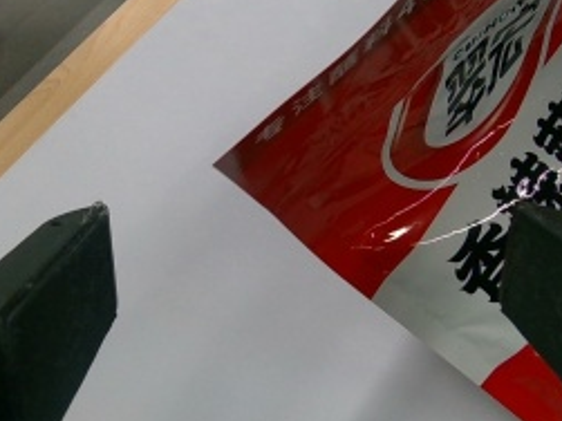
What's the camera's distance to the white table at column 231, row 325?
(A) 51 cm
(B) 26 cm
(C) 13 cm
(B)
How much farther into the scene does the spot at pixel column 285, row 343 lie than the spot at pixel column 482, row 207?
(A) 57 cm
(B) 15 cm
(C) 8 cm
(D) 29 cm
(C)
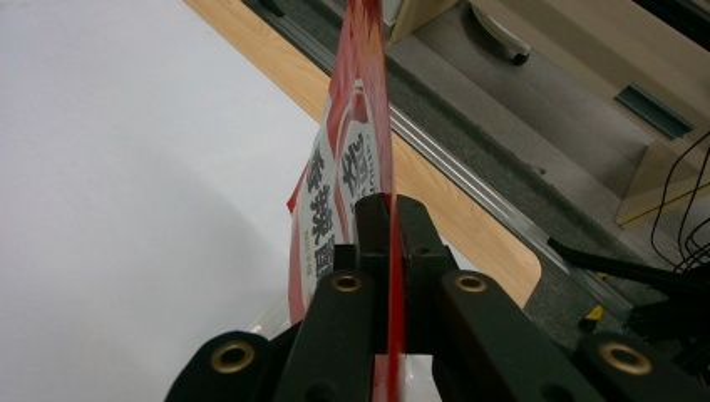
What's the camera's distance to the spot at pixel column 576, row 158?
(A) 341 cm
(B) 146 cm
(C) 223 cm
(B)
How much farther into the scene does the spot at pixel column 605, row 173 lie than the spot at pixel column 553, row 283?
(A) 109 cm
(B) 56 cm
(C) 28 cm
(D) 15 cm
(C)
